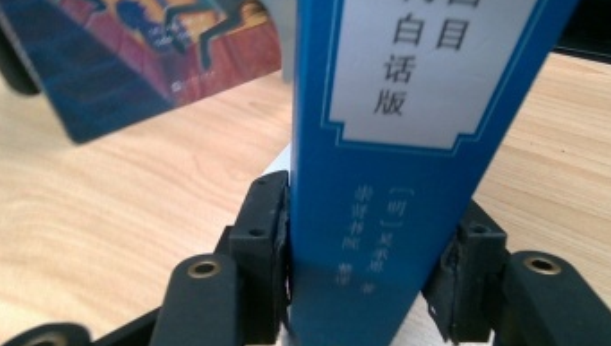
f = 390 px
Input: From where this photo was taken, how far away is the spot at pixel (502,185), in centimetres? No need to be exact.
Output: Approximately 21 cm.
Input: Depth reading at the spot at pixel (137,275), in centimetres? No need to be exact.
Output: Approximately 18 cm.
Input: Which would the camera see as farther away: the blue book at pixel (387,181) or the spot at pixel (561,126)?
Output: The spot at pixel (561,126).
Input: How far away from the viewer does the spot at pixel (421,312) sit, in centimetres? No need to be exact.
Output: Approximately 16 cm.
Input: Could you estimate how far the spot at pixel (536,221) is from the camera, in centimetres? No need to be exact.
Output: Approximately 19 cm.
